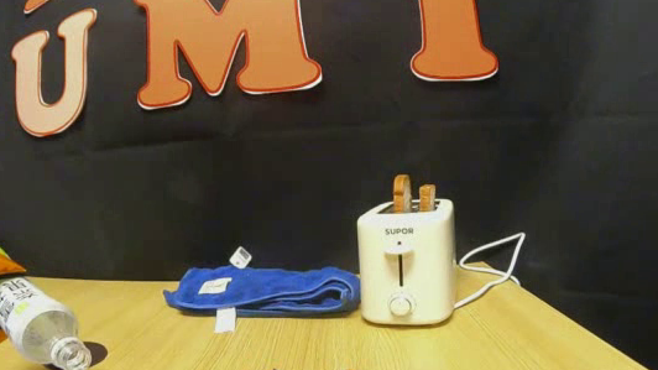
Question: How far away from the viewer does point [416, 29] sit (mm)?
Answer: 606

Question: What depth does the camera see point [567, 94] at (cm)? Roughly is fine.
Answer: 57

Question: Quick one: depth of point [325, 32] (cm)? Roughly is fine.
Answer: 63

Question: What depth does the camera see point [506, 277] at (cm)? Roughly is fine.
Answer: 58

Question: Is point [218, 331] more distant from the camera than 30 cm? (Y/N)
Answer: Y

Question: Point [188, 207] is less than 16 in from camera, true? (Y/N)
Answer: N

